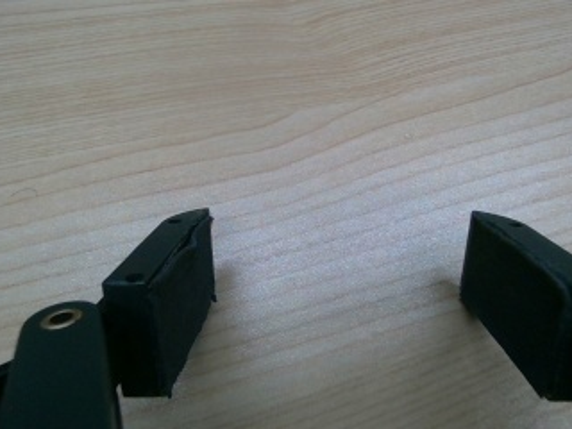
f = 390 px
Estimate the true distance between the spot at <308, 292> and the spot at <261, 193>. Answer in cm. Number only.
3.8
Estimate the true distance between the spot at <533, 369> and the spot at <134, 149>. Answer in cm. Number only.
13.6
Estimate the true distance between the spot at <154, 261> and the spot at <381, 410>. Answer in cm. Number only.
7.8
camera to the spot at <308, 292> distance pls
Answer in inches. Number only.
4.8
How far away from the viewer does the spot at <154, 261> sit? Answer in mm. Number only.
74
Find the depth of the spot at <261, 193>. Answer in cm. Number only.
13.6
